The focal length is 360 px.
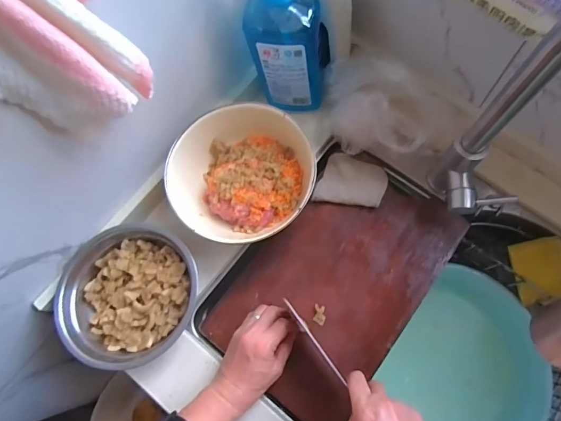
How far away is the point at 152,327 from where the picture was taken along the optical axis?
1.698ft

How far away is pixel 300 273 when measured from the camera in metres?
0.546

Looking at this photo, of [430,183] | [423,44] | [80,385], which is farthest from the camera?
[80,385]

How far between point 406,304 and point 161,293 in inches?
13.56

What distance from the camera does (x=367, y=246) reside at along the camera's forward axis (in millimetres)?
545

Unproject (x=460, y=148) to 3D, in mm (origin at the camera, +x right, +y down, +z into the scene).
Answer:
(229, -79, 427)

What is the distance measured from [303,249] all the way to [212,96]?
0.881 feet

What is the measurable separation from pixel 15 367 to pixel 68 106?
45.7cm

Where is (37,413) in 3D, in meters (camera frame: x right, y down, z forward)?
(-0.434, 0.368, 0.732)

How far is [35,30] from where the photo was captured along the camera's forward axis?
284mm

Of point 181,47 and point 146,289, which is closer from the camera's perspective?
point 181,47

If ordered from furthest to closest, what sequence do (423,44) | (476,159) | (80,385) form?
(80,385) → (423,44) → (476,159)

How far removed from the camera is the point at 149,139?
0.515 m

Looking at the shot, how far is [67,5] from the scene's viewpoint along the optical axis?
28.9 cm

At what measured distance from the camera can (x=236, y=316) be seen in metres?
0.547

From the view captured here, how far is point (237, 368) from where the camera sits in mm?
451

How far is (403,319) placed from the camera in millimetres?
504

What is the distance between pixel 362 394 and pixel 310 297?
171mm

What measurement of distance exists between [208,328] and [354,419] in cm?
25.3

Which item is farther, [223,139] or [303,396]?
[223,139]

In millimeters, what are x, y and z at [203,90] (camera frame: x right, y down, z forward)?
(-106, -173, 534)

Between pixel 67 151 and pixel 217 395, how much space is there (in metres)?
0.336

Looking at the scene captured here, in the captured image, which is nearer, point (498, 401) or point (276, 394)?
point (276, 394)
